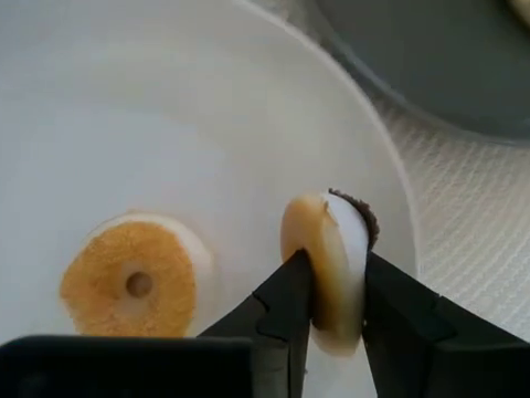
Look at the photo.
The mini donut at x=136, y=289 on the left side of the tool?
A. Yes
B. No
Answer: A.
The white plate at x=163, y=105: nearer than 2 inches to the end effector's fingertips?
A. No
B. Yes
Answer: A.
